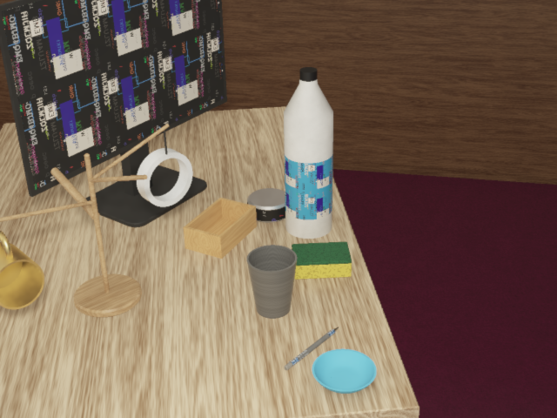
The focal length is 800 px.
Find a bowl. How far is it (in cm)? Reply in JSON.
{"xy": [344, 371], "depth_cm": 115.4}
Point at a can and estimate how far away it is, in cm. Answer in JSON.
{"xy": [268, 205], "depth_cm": 152.8}
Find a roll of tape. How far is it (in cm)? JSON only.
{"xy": [180, 185], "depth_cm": 136.0}
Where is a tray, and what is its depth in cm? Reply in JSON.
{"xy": [217, 225], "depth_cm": 153.0}
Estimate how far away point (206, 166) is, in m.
1.760
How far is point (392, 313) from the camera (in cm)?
281.8
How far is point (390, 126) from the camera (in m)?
3.670
